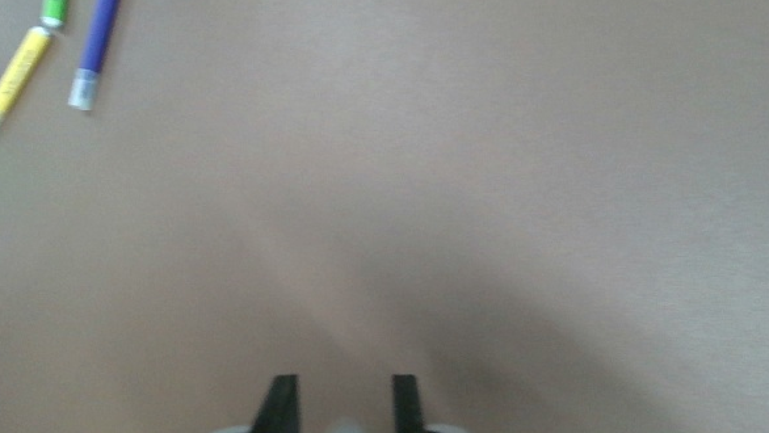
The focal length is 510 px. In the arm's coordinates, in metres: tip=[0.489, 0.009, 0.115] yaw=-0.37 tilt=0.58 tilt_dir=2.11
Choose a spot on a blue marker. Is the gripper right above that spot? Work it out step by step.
Blue marker: at (83, 89)
Going straight down, the gripper lands at: (460, 373)
Gap right in the picture ≈ -0.341 m
Gap up in the picture ≈ 0.241 m
Picture right, in the arm's axes = (cos(yaw), sin(yaw)) = (cos(-0.37), sin(-0.37)) = (0.932, -0.362)
Picture up, in the arm's axes = (-sin(yaw), cos(yaw)) = (0.362, 0.932)
Move = gap right × picture right + gap up × picture up = -0.341 × (0.932, -0.362) + 0.241 × (0.362, 0.932) = (-0.231, 0.348) m
Goal = tip + move = (0.489, 0.009) + (-0.231, 0.348) = (0.258, 0.357) m
Distance to move = √((-0.231)² + 0.348²) = 0.418 m
Lined up (within 0.02 m)? 0.418 ≥ 0.02, so no
